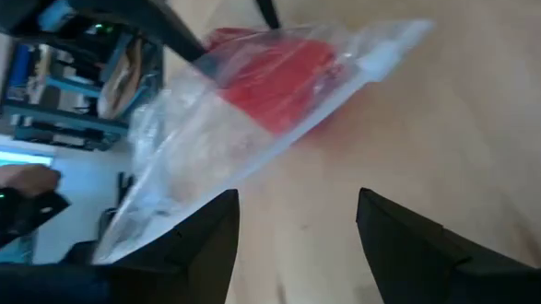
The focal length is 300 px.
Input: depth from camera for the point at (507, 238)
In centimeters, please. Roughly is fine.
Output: 9
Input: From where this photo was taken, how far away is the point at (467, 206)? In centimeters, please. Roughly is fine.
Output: 10
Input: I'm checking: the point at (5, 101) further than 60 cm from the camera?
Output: Yes.
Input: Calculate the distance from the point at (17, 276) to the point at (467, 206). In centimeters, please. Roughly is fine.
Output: 12
